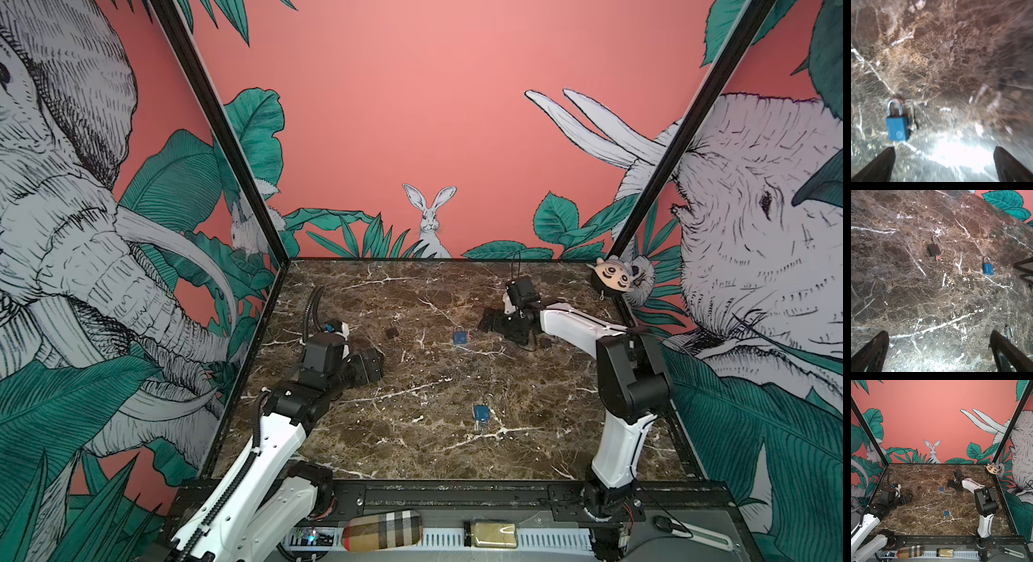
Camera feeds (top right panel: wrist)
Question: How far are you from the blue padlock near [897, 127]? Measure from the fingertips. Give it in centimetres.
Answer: It's 9.2 centimeters.

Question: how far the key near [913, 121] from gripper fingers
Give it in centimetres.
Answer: It measures 8.0 centimeters.

